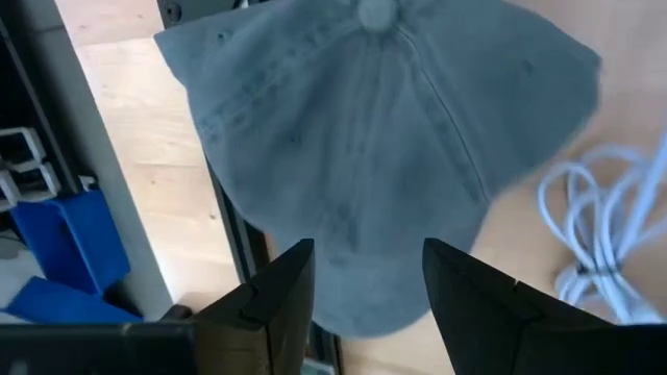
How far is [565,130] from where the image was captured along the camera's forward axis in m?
0.143

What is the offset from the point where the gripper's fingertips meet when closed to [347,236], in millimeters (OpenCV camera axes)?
(-4, 6, 71)

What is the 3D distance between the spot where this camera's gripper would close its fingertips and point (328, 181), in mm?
72

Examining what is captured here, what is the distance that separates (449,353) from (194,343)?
0.238ft

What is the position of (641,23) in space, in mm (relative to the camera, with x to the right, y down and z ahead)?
(128, -70, 140)

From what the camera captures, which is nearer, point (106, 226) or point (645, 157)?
point (645, 157)

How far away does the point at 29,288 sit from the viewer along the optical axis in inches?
62.61

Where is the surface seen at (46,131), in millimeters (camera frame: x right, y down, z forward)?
(-1195, -243, 1375)

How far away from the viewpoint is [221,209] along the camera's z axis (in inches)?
9.79

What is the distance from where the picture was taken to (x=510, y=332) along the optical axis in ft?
0.199

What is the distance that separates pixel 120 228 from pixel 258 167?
5.526ft

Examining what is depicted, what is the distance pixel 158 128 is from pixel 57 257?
191.4 centimetres

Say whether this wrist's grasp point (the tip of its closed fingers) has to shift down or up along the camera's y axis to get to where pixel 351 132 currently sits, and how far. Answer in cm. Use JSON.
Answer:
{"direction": "up", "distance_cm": 4.8}

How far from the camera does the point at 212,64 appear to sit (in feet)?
0.518

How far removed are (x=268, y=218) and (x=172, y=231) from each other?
15.4 cm

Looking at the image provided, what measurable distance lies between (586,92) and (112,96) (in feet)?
0.945

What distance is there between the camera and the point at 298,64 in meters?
0.155

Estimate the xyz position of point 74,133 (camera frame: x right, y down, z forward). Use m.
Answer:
(-1.080, -0.235, 1.377)

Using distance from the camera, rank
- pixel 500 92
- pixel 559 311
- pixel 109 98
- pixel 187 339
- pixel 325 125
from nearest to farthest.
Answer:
pixel 187 339 < pixel 559 311 < pixel 500 92 < pixel 325 125 < pixel 109 98

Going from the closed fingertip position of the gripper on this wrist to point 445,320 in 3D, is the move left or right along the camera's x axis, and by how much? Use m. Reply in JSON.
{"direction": "right", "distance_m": 0.019}

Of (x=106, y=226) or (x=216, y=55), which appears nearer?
(x=216, y=55)

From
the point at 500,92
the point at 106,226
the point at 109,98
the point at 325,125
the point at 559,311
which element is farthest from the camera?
the point at 106,226

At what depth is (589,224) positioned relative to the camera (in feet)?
0.597

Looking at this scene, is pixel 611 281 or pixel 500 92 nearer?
pixel 500 92

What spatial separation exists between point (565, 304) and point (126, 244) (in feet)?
6.084

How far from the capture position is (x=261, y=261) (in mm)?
266

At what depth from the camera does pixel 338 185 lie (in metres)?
0.175
